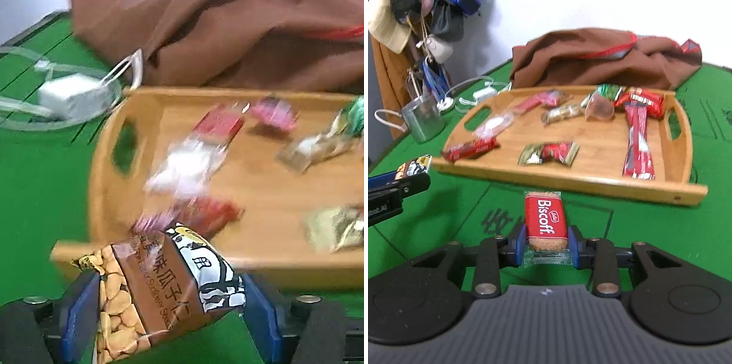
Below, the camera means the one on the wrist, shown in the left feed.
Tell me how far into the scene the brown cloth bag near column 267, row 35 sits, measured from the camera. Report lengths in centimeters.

43.3 cm

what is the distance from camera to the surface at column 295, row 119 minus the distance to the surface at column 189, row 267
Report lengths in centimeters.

27.5 cm

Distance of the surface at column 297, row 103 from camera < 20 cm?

no

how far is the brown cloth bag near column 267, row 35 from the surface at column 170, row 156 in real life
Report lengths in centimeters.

18.9 cm

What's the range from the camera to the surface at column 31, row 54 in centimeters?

65.3 cm

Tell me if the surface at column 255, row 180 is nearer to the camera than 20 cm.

no

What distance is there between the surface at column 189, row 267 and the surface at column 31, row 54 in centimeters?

59.9 cm

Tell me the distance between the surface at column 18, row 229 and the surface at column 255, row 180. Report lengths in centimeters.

18.2 cm

